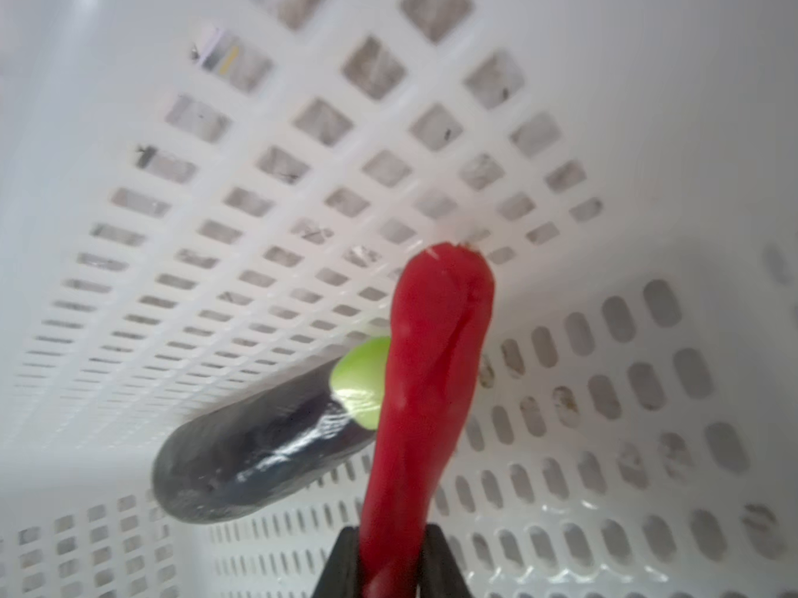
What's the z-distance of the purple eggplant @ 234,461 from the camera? About 13.8 cm.
